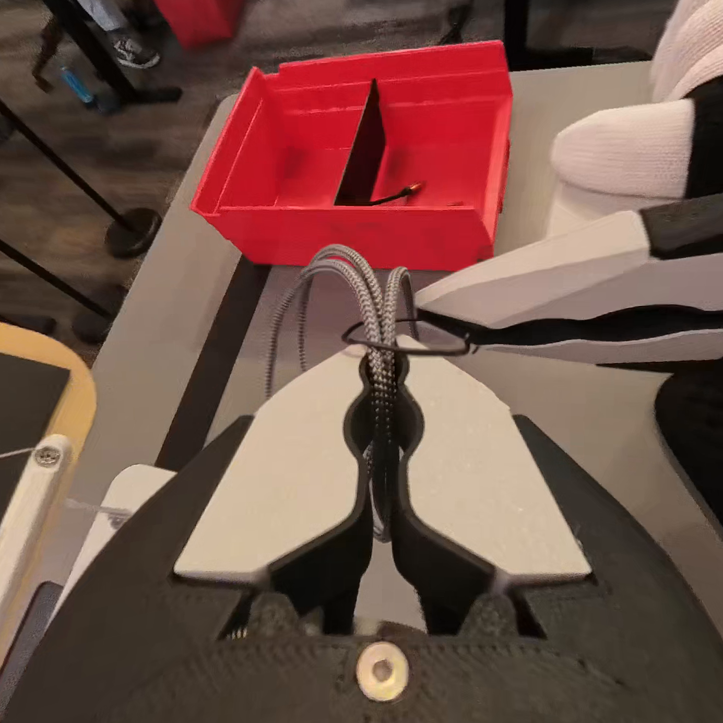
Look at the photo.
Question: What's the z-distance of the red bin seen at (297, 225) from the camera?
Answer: Looks like 421 millimetres.

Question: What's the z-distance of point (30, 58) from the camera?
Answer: Looks like 2759 millimetres.

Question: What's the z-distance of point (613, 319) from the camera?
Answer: Looks like 126 millimetres.

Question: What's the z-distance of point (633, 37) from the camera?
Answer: Looks like 1551 millimetres.

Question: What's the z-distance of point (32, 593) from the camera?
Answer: Looks like 415 millimetres.

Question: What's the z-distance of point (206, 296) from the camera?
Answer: Looks like 520 millimetres.

